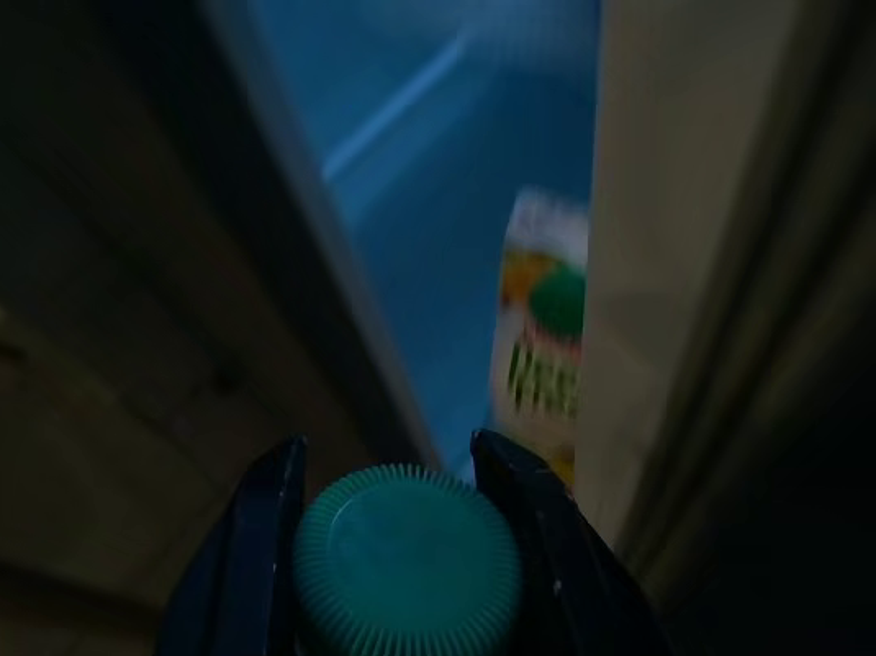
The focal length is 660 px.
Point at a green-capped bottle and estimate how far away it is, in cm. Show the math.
Pixel: (403, 589)
Edge pixels: (298, 625), (511, 625)
Apparent span = 511 - 298 = 213 px
Physical span: about 2.6 cm
Depth = focal length * physical span / apparent span = 660 * 2.6 / 213 = 8.1 cm
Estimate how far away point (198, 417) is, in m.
0.868
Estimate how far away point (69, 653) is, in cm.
79.6
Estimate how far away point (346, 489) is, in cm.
9.0
